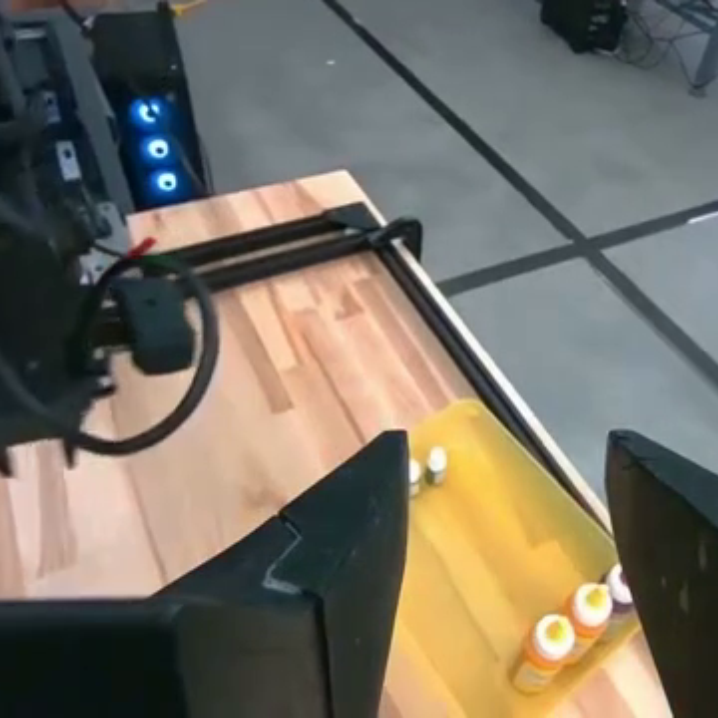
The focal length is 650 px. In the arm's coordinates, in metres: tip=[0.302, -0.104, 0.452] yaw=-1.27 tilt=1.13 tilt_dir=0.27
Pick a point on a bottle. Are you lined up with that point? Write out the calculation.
Bottle: pixel (589, 607)
Where the gripper would land if it went straight down: below the image
Error right in the image ≈ 0.106 m
Error up in the image ≈ 0.130 m
Image right, in the arm's axes = (cos(yaw), sin(yaw)) = (cos(-1.27), sin(-1.27)) = (0.296, -0.955)
Image up, in the arm's axes = (-sin(yaw), cos(yaw)) = (0.955, 0.296)
Move = error right · image right + error up · image up = 0.106 · (0.296, -0.955) + 0.130 · (0.955, 0.296) = (0.156, -0.063) m
New position = tip + move = (0.302, -0.104) + (0.156, -0.063) = (0.458, -0.167) m
Length of the move = √(0.156² + (-0.063)²) = 0.168 m
Lined up (within 0.02 m)? 0.168 ≥ 0.02, so no
